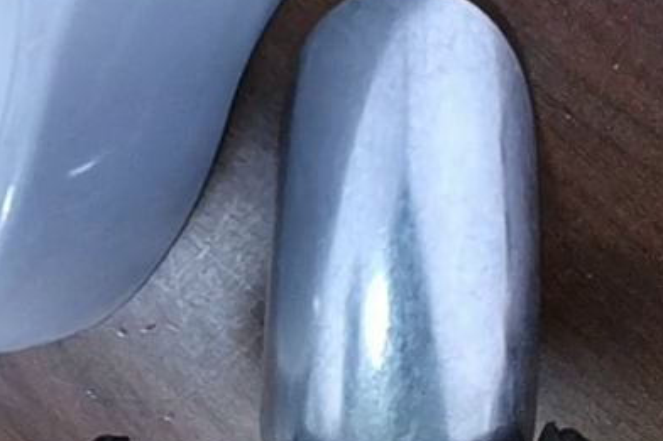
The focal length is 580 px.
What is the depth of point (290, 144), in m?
0.115
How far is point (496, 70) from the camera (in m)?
0.106
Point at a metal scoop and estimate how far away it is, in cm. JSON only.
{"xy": [398, 408], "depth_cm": 9.4}
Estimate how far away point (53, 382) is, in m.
0.142
